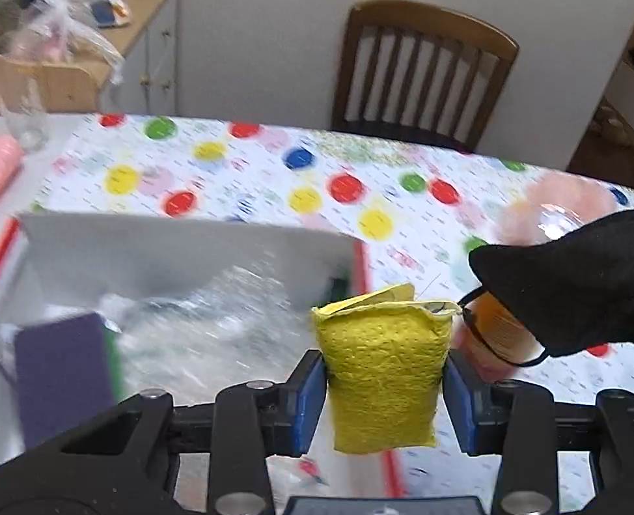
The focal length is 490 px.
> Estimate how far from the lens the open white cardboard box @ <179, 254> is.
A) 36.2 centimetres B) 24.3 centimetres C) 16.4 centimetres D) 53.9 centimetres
A)
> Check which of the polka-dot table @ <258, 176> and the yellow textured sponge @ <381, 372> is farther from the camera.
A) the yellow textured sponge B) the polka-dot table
B)
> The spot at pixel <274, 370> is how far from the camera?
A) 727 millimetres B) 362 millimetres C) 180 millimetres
B)
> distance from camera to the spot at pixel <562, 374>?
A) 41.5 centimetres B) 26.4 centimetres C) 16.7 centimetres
A)
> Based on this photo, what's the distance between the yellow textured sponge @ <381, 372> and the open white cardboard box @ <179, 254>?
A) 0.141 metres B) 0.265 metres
B)
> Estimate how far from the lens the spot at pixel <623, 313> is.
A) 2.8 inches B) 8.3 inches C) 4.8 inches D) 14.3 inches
C)
